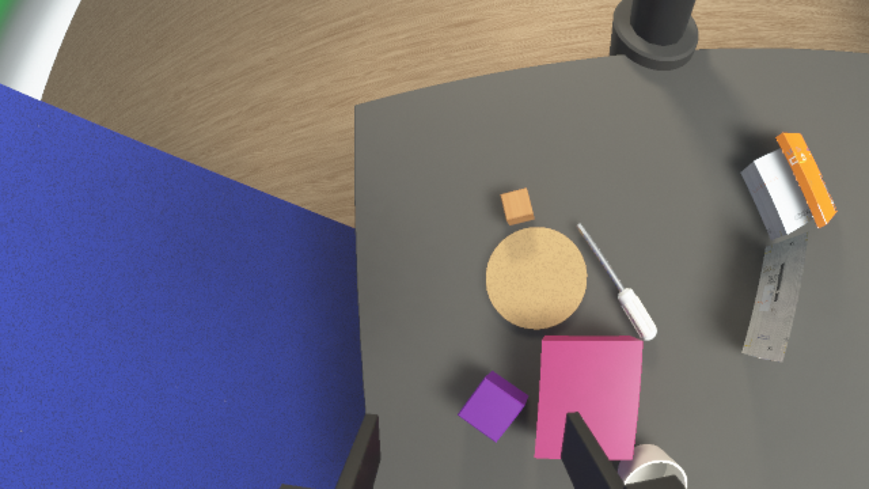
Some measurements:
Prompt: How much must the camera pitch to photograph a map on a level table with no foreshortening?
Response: 20 degrees

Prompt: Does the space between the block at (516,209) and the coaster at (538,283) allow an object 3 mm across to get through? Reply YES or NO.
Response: YES

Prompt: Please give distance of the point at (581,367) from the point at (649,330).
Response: 74 mm

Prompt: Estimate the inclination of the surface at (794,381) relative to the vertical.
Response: 90 degrees

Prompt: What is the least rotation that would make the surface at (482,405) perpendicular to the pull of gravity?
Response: 0 degrees

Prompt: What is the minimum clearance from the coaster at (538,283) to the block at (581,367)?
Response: 6 mm

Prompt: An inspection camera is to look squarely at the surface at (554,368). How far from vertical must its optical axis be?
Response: 0 degrees

